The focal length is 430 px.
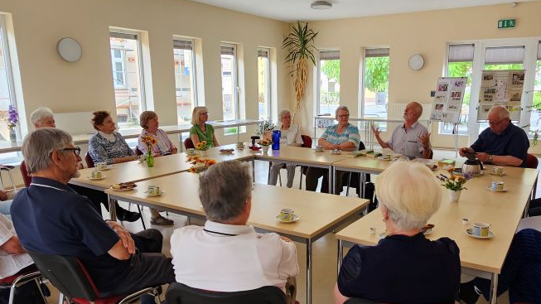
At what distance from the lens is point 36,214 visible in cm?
188

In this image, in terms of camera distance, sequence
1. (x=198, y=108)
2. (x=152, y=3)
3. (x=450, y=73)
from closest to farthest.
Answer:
(x=198, y=108) → (x=152, y=3) → (x=450, y=73)

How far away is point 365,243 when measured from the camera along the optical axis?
1954 mm

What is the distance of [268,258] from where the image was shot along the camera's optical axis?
151 centimetres

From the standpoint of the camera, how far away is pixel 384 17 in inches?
379

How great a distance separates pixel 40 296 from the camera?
281 centimetres

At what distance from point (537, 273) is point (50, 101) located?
633 centimetres

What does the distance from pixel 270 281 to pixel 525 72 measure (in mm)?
8500

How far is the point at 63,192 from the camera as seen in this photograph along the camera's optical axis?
74.4 inches

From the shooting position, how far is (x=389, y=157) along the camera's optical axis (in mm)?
4186

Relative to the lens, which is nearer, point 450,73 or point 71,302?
point 71,302

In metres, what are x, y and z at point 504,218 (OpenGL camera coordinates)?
(1.28, -0.36, -2.26)

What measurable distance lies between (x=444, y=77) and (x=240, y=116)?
440cm

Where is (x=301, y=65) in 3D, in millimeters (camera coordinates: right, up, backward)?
(791, 2106, -10680)

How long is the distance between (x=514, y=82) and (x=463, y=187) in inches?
231

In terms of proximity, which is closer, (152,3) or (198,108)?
(198,108)

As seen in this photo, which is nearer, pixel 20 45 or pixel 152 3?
pixel 20 45

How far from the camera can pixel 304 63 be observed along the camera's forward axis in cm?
1069

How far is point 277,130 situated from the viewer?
4905mm

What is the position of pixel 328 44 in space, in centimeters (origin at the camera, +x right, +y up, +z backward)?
(141, 258, -1044)

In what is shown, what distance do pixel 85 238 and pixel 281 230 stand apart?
0.90m

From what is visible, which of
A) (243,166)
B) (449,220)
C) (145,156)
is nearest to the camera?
(243,166)

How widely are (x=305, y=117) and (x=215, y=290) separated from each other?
9.72 m
